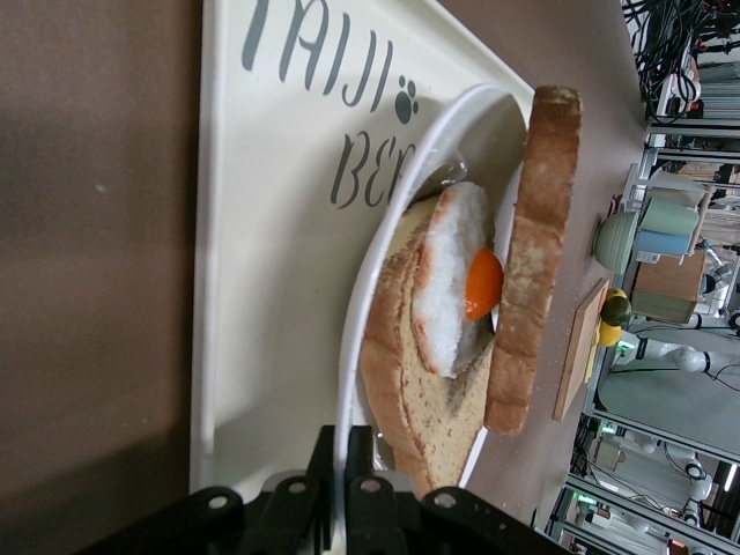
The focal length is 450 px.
Assess if point (238,454) is at a larger distance from the camera than point (656,214).
A: Yes B: No
B
Nearer to camera: point (337,78), or point (473,524)?
A: point (337,78) B: point (473,524)
B
the depth at point (482,317)?
A: 9.9 cm B: 20.0 cm
B
Tell me the distance from the camera to point (50,58).
A: 5.7 cm B: 9.4 cm C: 3.4 cm D: 15.5 cm
B
What's the 3D distance point (50,58) to point (91,338)?
A: 30.0 cm B: 17.9 cm C: 10.7 cm D: 6.4 cm
D
Is point (91,338) at less than 25 cm from the camera?
A: No B: Yes
B
